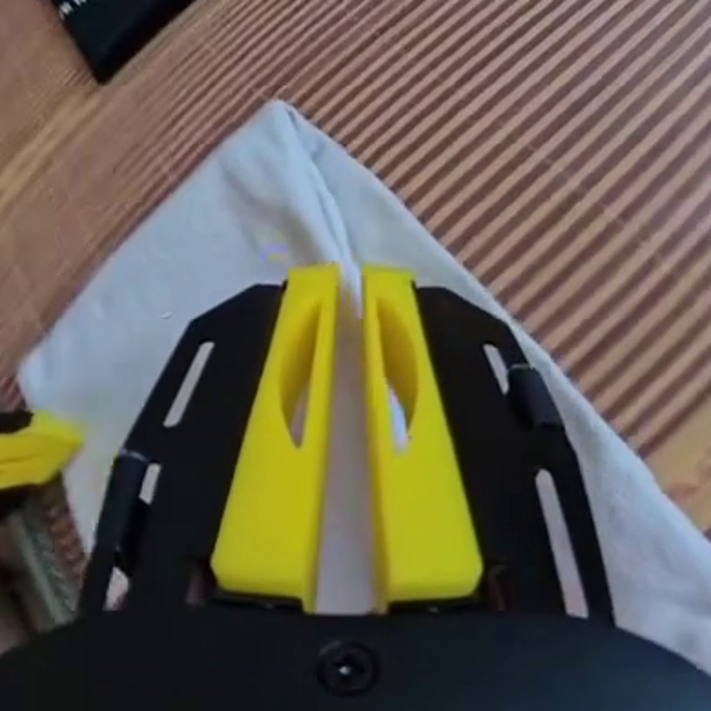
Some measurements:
Q: Checking: how far is the spot at (607, 0) from my camera right now? No need to be exact. Tell me briefly.
A: That's 285 millimetres.
Q: Checking: how far is the spot at (622, 103) from my camera right now? No need to be exact. Tell me briefly.
A: That's 276 millimetres.
Q: Checking: how far is the spot at (90, 323) from my camera right now? No need to be exact. Tell me briefly.
A: That's 338 millimetres.
Q: Checking: how far is the spot at (493, 174) from my camera right now? No need to be exact. Tell me briefly.
A: That's 300 millimetres.
Q: Checking: how far is the spot at (573, 212) from my camera right now? No need to be exact. Tell me briefly.
A: That's 280 millimetres.
Q: Checking: how far is the spot at (75, 110) from my camera right now? No need to be exact. Tell me briefly.
A: That's 459 millimetres.
